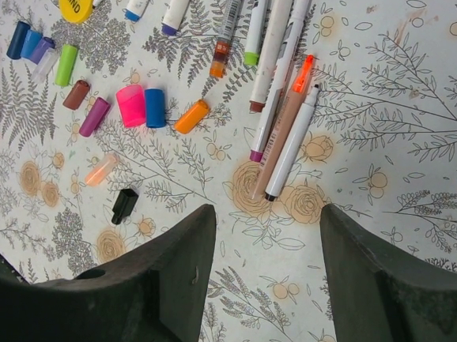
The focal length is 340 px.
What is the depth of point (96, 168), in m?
0.313
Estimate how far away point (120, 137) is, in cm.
31.5
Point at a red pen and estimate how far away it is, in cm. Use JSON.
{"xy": [232, 9], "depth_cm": 24.9}
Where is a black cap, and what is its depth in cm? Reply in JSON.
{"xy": [126, 197], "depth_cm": 29.9}
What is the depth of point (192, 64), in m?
0.276
